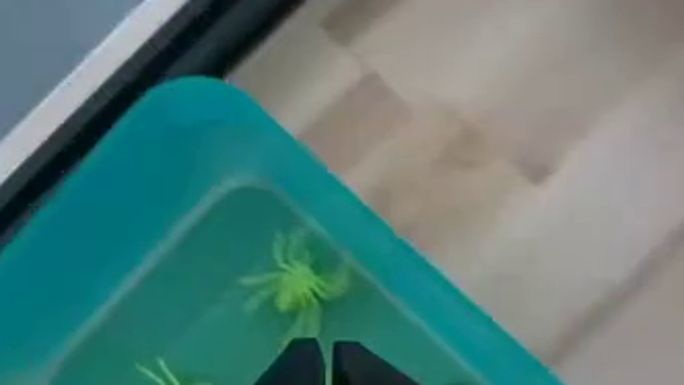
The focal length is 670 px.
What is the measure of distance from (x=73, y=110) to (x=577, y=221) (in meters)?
0.16

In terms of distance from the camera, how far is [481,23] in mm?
223

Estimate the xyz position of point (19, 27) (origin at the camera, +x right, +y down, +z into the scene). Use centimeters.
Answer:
(-56.2, -28.7, 113.0)

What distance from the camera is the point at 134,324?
0.21 meters

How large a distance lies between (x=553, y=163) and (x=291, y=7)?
97 mm

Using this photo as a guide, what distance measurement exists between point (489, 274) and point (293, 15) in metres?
0.10

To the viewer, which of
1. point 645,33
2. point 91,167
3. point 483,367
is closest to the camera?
point 91,167

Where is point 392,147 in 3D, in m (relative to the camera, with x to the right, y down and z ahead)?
(0.015, -0.014, 0.217)

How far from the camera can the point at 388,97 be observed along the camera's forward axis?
0.22m

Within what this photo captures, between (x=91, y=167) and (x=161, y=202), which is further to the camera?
(x=161, y=202)

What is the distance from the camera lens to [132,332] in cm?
20.8

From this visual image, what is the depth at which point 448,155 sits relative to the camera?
21.5 centimetres

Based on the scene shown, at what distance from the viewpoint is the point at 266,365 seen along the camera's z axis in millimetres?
203

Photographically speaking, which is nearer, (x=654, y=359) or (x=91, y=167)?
(x=91, y=167)

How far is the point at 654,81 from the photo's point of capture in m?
0.22

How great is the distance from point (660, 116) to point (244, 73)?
12.9 centimetres

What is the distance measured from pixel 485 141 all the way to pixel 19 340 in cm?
15.5

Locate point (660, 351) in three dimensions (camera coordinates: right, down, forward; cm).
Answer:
(9.2, 4.7, 20.1)

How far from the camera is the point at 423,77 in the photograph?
221 millimetres

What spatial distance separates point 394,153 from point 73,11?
1075 millimetres

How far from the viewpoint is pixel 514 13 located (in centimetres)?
22.3

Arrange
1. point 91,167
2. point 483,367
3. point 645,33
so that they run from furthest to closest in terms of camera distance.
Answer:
point 645,33 → point 483,367 → point 91,167

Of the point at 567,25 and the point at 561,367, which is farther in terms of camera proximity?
the point at 567,25
